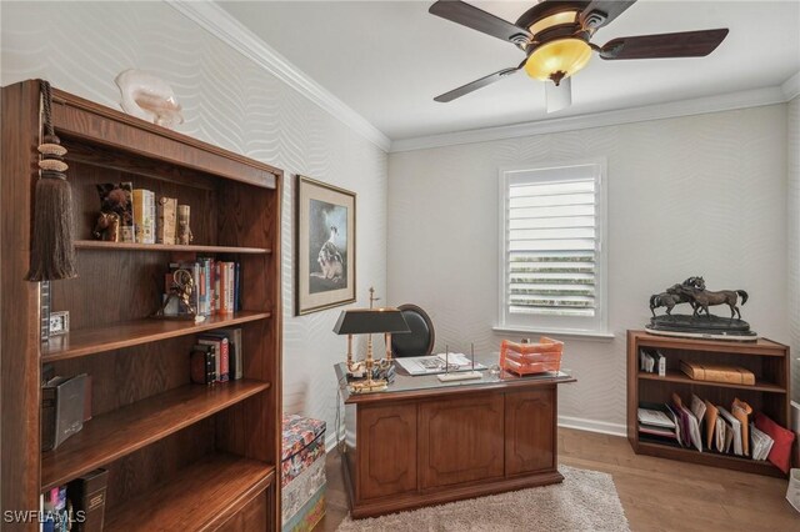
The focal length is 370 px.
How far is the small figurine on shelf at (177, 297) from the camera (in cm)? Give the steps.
Edge pixels: (181, 267), (181, 319)
Actual size: about 22.4 cm
Size in the image = 319 - 267 = 52 px
Depth = focal length * actual size / size in the image = 370 * 22.4 / 52 = 159.4 cm
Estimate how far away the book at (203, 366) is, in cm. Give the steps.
Edge pixels: (202, 343), (202, 384)
Actual size: about 19.1 cm
Size in the image = 384 - 343 = 41 px
Depth = focal length * actual size / size in the image = 370 * 19.1 / 41 = 172.4 cm
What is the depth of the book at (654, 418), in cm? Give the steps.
Edge pixels: (637, 417), (674, 423)
Actual size: about 29.4 cm
Size in the image = sqrt((674 - 637)^2 + (423 - 417)^2) = 37 px
Depth = focal length * actual size / size in the image = 370 * 29.4 / 37 = 294.0 cm
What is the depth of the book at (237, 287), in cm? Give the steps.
Edge pixels: (238, 262), (237, 311)
Actual size: about 24.2 cm
Size in the image = sqrt((238 - 237)^2 + (311 - 262)^2) = 49 px
Depth = focal length * actual size / size in the image = 370 * 24.2 / 49 = 182.7 cm
